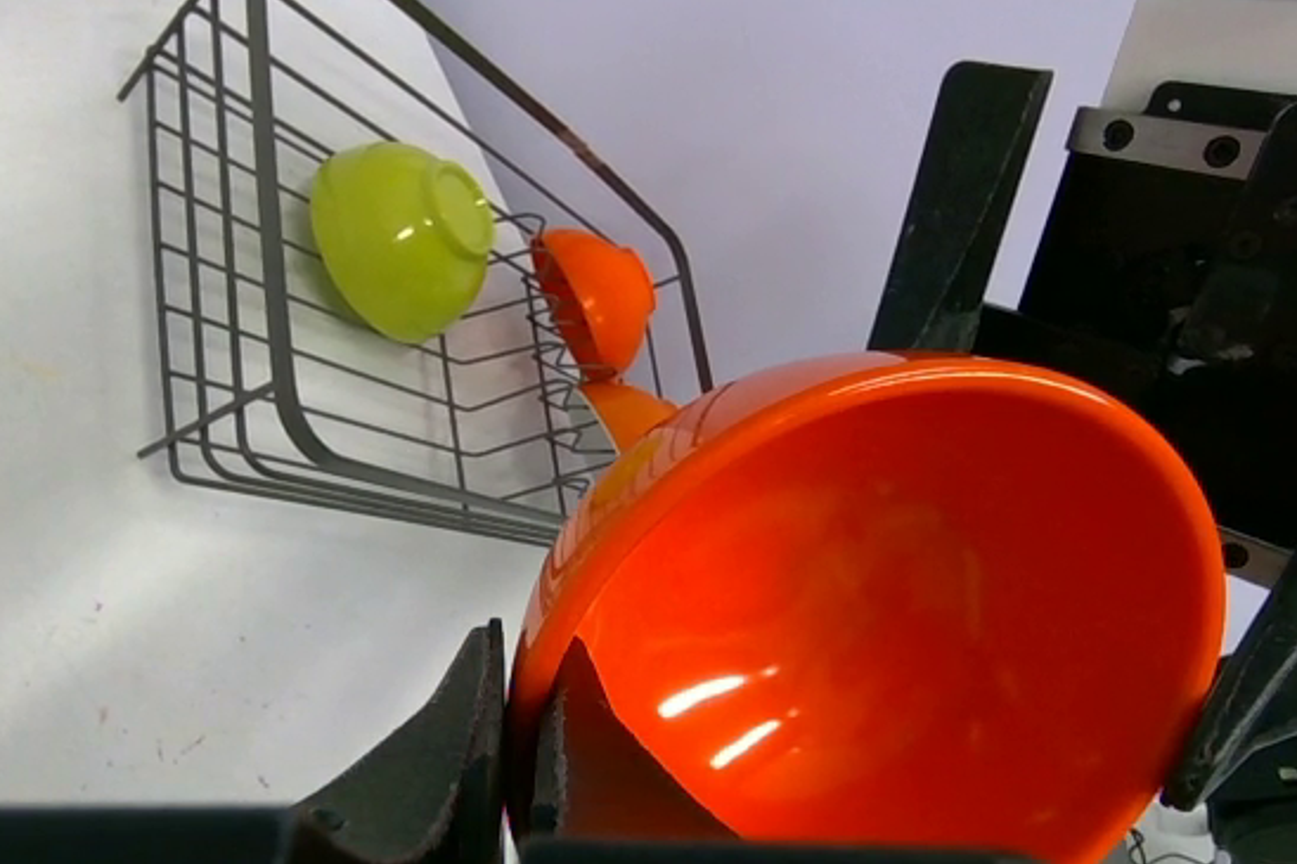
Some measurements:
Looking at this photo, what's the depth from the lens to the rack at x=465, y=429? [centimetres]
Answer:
59.0 centimetres
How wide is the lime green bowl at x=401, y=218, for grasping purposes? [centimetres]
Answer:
9.1 centimetres
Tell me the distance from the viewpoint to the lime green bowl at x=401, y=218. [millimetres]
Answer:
473 millimetres
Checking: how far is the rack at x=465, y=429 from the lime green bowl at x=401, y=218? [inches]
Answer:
6.0 inches
